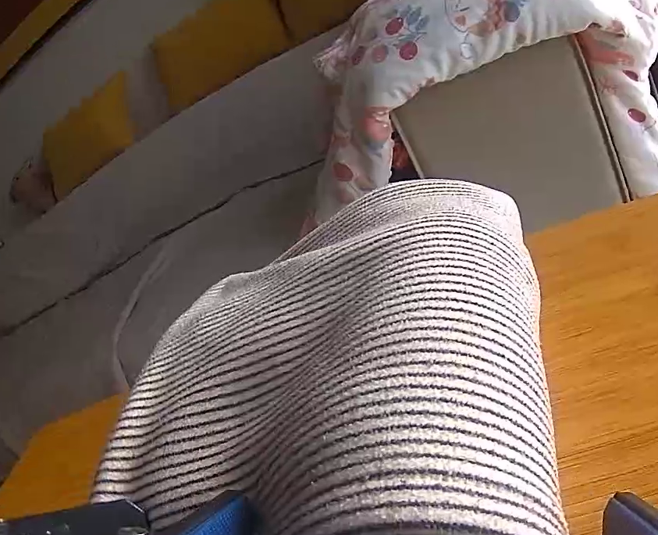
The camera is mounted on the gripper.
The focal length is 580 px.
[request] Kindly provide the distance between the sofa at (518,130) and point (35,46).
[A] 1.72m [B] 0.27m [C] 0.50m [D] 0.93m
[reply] A
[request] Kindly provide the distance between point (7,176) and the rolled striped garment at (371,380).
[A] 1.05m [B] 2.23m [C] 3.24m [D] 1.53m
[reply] B
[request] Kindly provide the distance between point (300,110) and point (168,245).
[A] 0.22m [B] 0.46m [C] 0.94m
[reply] B
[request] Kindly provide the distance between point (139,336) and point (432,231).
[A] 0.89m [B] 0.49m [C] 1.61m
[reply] A
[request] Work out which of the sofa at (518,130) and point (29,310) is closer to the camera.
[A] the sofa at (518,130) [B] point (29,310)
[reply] A
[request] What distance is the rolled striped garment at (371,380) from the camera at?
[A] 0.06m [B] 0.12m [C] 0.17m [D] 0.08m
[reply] B
